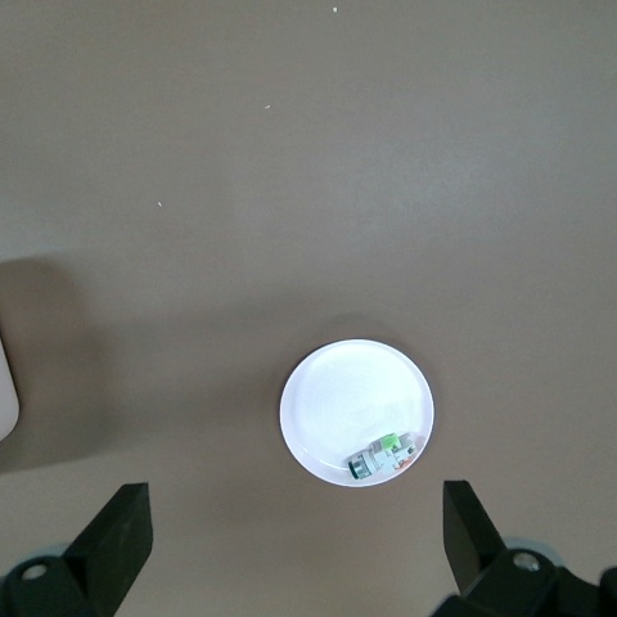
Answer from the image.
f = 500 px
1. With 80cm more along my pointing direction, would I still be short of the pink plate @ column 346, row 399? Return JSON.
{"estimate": false}
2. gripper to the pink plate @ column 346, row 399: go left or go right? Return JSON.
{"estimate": "right"}
